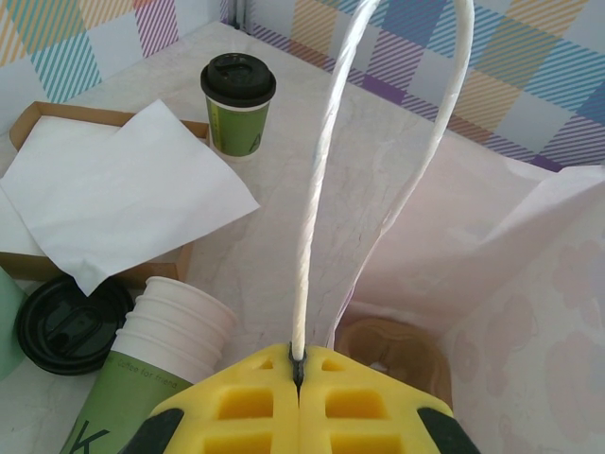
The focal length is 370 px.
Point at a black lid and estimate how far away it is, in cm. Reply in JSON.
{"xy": [236, 79], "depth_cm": 41.8}
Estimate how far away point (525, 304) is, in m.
0.257
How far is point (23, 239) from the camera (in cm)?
35.0
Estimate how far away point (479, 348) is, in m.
0.307
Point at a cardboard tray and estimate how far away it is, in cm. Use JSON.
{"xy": [171, 265], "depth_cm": 34.5}
